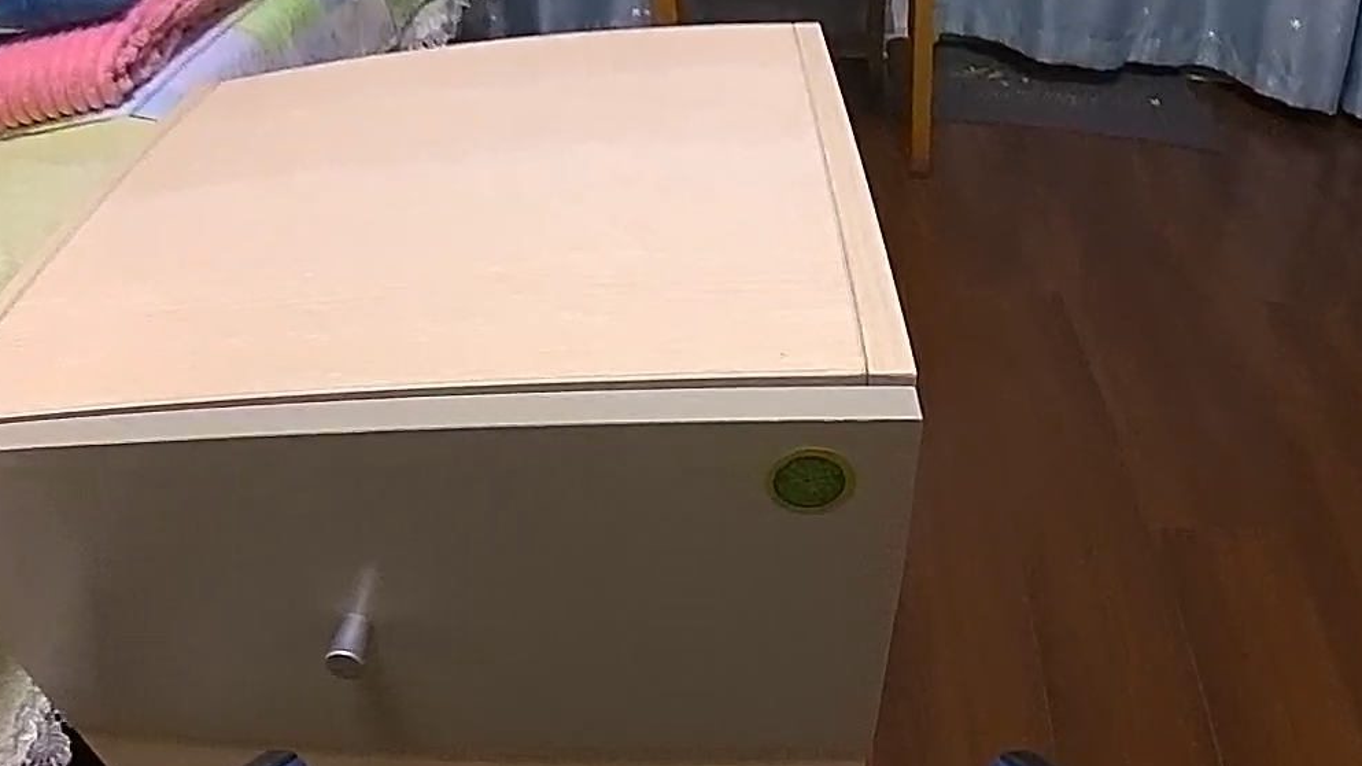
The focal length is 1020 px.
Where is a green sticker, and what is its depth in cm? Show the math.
Position in the image: (811, 478)
Edges: (770, 481), (853, 481)
Size in pixels = 853 - 770 = 83 px
True size ~ 2.6 cm
Depth = focal length * true size / size in pixels = 1020 * 2.6 / 83 = 32.0 cm
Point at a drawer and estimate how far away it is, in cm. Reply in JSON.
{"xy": [560, 589], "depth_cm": 35.1}
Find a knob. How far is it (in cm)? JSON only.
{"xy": [346, 651], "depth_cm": 35.9}
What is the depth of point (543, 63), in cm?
50.9
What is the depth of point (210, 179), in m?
0.444
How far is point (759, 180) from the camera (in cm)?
39.6
